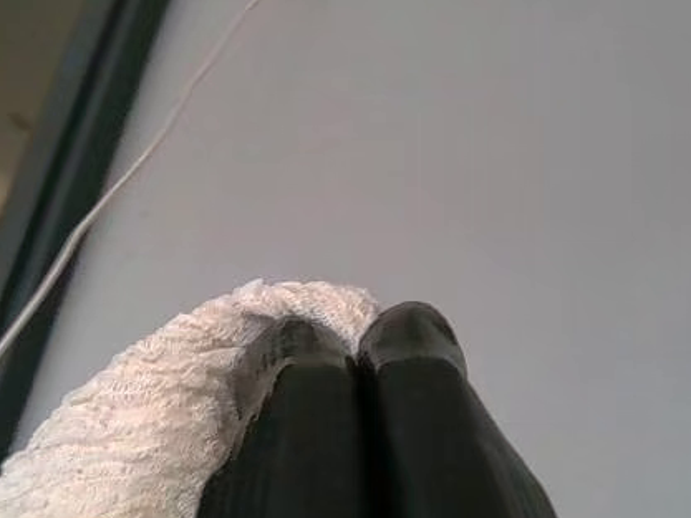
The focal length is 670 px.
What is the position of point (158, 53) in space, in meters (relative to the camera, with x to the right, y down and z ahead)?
(-0.258, -0.281, 0.922)

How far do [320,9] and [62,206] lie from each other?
1.327ft

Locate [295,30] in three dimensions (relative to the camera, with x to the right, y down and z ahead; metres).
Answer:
(-0.064, -0.286, 0.856)

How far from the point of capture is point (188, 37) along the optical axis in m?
0.917

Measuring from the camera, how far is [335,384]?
0.232 feet

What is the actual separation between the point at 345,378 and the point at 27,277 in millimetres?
798

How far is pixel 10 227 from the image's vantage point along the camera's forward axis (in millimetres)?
790

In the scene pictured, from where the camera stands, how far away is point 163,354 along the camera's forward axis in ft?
0.320

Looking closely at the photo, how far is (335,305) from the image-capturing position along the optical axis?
0.306 ft

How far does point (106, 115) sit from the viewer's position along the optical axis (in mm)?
859

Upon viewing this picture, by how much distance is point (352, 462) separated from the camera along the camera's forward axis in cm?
6.2

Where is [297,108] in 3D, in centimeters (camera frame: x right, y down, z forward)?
(-5.8, -17.8, 80.6)

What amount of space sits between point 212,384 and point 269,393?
20 millimetres

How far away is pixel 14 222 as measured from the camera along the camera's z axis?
2.598 feet

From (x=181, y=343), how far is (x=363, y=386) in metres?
0.033

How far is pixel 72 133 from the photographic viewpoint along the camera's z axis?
0.839m
